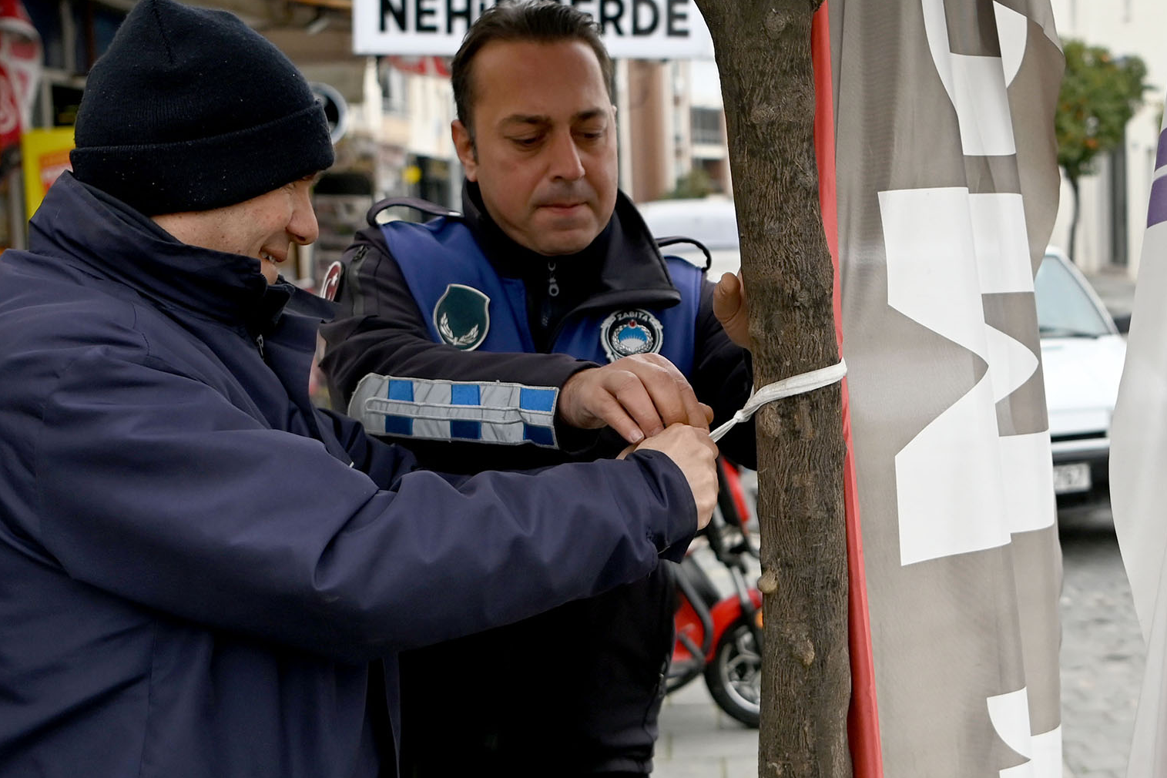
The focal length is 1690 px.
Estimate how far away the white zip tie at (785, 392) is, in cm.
182.1
